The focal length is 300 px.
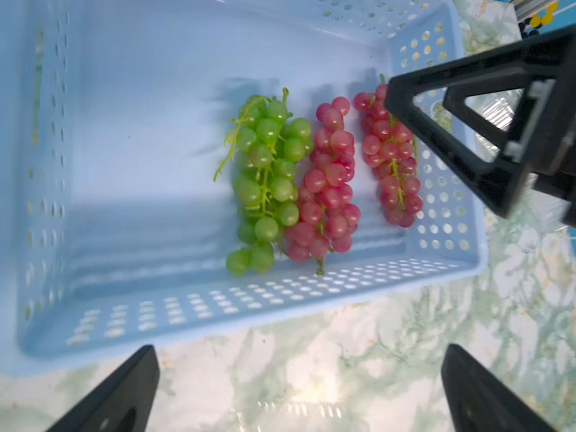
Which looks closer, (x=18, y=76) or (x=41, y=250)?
(x=18, y=76)

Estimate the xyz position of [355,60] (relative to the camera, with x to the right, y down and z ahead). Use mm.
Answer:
(75, -162, 319)

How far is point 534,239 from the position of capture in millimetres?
468

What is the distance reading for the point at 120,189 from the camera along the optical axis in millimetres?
216

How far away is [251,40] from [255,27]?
0.047 ft

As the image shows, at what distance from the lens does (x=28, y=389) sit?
19.3cm

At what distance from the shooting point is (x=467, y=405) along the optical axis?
0.08 meters

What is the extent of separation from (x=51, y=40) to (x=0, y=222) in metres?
0.10

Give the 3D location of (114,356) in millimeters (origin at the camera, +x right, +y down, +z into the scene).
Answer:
(-79, 59, 143)

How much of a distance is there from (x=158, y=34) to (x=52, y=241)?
0.533 ft

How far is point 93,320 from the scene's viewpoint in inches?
6.86

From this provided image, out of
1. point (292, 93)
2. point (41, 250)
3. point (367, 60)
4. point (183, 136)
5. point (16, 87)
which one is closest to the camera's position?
point (16, 87)

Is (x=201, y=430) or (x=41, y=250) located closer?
(x=41, y=250)

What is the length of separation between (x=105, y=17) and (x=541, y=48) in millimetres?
266

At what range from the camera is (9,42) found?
13.0 centimetres

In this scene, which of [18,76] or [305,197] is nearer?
[18,76]

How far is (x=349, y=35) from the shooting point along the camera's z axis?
313 millimetres

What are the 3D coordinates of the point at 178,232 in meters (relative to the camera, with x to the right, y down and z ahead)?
(-0.083, 0.011, 0.232)

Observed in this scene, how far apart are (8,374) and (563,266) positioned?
69.6 centimetres

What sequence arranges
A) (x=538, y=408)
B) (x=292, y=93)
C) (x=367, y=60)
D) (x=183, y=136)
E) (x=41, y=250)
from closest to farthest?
(x=41, y=250), (x=183, y=136), (x=292, y=93), (x=367, y=60), (x=538, y=408)

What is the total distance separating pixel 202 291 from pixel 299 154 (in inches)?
4.87

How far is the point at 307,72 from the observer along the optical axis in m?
0.29

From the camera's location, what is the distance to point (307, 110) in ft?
0.94
